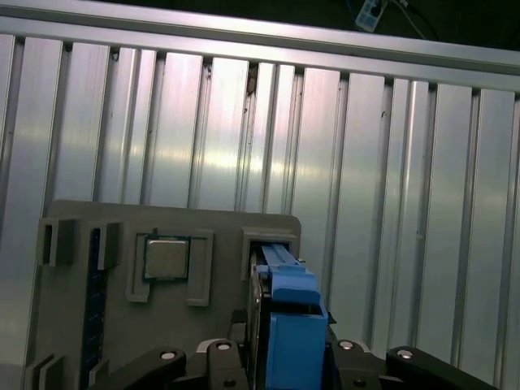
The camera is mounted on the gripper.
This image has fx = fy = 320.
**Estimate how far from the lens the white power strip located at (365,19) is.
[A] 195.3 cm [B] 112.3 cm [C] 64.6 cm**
[B] 112.3 cm

